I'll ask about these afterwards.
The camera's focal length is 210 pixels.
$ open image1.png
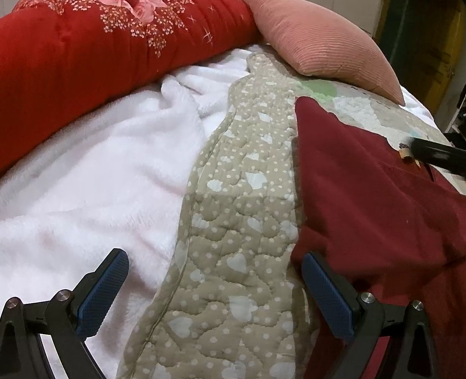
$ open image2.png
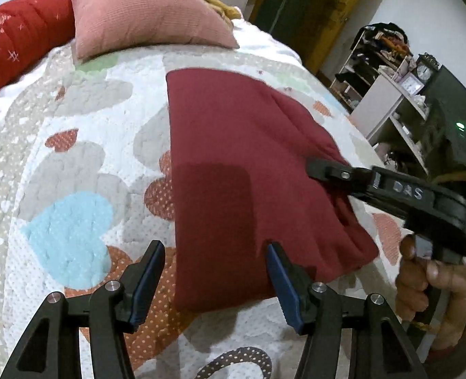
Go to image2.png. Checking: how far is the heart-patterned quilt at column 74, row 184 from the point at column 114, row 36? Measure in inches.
12 inches

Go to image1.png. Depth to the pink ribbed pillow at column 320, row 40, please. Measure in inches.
11 inches

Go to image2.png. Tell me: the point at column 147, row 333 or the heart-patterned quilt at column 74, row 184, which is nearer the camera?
The point at column 147, row 333

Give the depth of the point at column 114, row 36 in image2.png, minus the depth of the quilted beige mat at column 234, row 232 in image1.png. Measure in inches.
5 inches

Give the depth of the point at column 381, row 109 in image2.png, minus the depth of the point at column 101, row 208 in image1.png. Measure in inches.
43 inches

